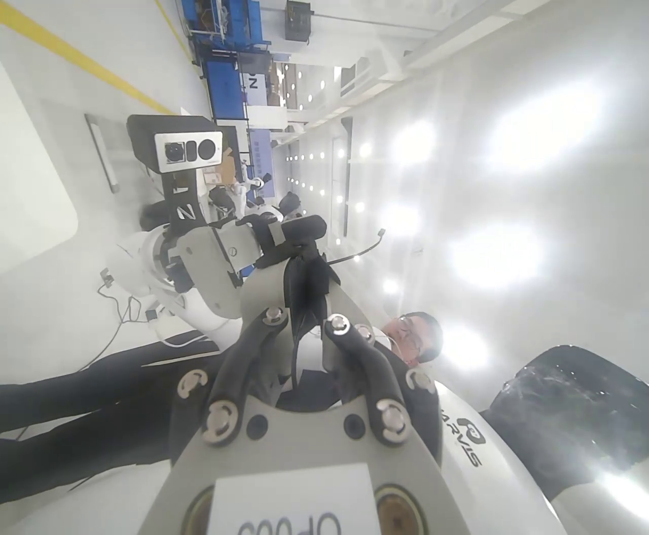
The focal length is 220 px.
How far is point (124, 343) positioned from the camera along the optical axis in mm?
1605

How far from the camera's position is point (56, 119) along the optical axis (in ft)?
4.276

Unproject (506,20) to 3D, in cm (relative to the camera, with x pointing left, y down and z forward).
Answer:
(-277.0, -350.8, 322.3)

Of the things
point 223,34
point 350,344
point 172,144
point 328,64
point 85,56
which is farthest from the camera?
point 328,64

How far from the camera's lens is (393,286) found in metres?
5.316

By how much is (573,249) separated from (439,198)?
1.953m

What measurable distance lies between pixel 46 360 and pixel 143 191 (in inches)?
63.97

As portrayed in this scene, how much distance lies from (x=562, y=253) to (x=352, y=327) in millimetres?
4225

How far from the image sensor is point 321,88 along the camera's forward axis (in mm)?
6352

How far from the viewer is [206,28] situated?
14.583 ft

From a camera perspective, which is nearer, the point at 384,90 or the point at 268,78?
the point at 384,90

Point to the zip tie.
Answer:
(379, 234)

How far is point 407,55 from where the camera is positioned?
450.8cm

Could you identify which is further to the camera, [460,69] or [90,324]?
[460,69]

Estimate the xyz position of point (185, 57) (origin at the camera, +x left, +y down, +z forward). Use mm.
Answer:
(2336, -3834, 4163)

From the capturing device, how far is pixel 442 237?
4.213m

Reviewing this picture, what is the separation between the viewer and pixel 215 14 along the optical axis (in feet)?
13.997

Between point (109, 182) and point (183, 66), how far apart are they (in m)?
3.743
